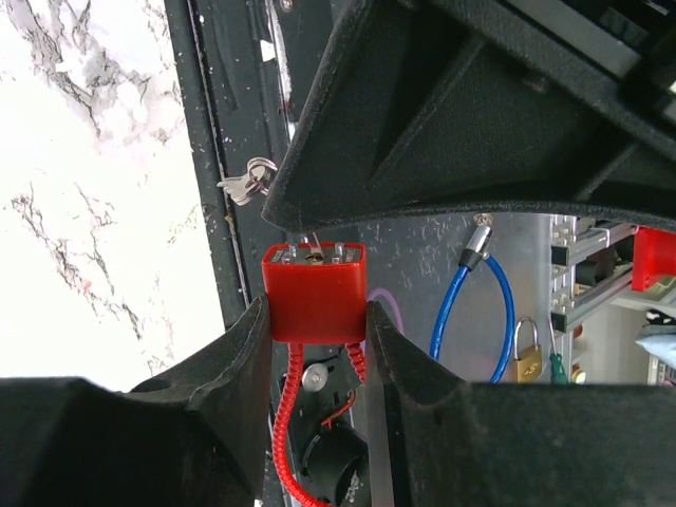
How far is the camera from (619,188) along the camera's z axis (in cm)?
8.9

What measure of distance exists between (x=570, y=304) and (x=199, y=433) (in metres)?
0.752

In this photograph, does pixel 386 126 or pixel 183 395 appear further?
pixel 386 126

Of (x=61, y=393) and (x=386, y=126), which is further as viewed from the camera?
(x=386, y=126)

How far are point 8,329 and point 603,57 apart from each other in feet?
1.108

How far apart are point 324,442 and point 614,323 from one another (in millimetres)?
1946

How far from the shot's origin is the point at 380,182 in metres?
0.107

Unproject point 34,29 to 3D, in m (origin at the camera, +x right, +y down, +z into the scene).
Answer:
(-0.190, -0.142, 0.254)

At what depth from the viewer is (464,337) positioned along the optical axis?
1.824ft

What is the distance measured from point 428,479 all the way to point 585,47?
7.1 cm

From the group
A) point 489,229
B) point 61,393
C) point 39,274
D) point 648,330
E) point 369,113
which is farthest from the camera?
point 648,330

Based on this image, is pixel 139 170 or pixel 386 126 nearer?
pixel 386 126

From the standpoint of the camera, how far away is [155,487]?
0.184ft

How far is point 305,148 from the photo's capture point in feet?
0.346

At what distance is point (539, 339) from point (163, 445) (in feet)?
2.351

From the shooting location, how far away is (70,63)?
26.6 cm

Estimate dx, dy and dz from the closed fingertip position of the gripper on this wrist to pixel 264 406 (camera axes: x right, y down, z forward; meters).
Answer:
(-0.016, 0.024, -0.031)

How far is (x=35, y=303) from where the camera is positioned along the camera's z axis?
0.898ft

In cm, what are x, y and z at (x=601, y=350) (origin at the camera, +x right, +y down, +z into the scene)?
(127.9, 45.0, 201.0)

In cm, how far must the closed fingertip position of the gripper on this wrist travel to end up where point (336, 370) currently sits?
29.8

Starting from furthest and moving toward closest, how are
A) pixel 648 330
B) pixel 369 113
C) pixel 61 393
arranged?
1. pixel 648 330
2. pixel 369 113
3. pixel 61 393

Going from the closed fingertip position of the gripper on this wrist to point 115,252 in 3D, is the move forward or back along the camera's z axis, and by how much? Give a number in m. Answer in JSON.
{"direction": "forward", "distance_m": 0.149}

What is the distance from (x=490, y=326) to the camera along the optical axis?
0.590m

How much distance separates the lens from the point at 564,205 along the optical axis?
90 millimetres

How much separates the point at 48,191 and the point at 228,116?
140mm

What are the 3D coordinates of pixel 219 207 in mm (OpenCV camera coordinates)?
(-100, -42, 341)

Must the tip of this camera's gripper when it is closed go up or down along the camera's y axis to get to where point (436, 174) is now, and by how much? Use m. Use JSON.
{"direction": "up", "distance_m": 0.039}
